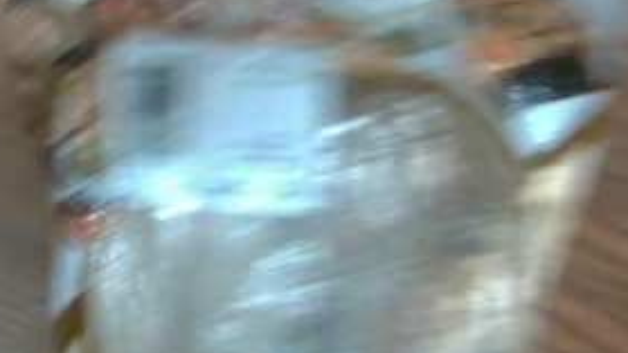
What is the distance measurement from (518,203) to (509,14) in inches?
2.24

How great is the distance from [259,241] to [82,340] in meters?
0.057

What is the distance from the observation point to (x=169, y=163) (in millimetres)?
202

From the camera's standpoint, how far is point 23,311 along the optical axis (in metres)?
0.201

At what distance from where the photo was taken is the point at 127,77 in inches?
7.81

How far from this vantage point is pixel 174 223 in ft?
0.668

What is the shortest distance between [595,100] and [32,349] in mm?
182

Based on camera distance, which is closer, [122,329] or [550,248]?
[122,329]

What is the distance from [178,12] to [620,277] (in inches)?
6.23

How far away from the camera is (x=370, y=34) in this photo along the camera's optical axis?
0.212 metres

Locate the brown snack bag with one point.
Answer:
(295, 230)

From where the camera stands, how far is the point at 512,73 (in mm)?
223

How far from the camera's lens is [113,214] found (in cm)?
20.1

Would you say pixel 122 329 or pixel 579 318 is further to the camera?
pixel 579 318

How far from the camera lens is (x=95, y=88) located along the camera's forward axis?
197 mm

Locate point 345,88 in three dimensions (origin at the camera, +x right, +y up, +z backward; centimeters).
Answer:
(0.9, 2.5, -21.2)

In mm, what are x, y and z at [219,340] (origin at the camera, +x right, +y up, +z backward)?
(-28, -47, -211)
